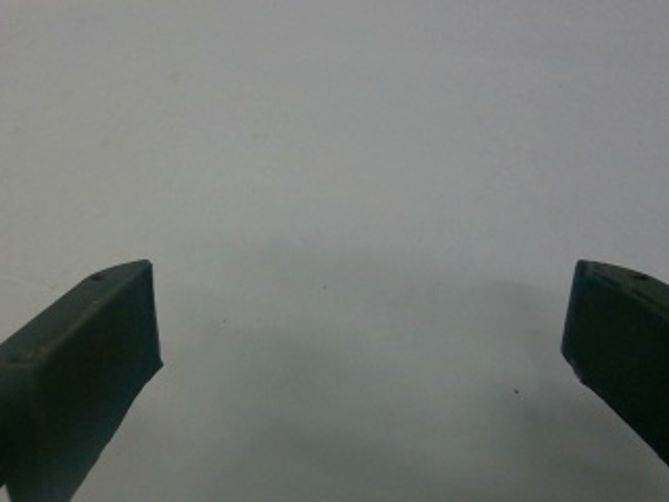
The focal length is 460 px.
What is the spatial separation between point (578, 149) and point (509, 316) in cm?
7.2

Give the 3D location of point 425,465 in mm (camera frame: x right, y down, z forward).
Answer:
(22, 52, 110)

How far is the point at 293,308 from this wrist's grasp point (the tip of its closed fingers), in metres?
0.029

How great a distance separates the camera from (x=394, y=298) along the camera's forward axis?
134 mm

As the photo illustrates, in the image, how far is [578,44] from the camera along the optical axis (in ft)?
0.625

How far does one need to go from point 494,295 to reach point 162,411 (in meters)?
0.098

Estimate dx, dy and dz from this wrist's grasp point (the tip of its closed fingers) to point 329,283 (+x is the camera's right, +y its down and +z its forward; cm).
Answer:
(-0.6, 0.3, 2.5)

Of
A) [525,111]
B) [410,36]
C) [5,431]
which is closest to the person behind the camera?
[5,431]

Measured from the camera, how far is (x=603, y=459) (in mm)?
109

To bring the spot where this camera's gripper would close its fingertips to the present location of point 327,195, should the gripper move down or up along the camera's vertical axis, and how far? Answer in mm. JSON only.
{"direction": "up", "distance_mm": 25}

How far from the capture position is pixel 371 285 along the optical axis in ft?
0.447

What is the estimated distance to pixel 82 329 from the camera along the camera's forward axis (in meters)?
0.067

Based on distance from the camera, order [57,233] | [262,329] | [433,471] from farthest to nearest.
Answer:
[57,233] > [262,329] > [433,471]

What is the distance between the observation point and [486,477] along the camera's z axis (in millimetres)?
108

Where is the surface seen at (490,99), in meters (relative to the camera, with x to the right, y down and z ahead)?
(0.060, -0.058, 0.176)

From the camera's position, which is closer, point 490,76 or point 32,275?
point 32,275

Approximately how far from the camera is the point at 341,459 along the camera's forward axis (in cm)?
11.2

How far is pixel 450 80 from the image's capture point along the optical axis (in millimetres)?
183

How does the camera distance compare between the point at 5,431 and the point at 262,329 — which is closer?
the point at 5,431

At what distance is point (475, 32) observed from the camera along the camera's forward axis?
198 millimetres

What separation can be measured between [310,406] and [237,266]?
0.049 metres

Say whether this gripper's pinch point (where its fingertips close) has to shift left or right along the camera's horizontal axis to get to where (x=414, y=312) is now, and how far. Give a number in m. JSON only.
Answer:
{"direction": "right", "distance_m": 0.018}

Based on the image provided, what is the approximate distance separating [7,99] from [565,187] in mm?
232

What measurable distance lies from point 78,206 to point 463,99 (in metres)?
0.148

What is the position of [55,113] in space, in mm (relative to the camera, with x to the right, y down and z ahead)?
(-119, -59, 188)

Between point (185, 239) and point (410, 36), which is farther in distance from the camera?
point (410, 36)
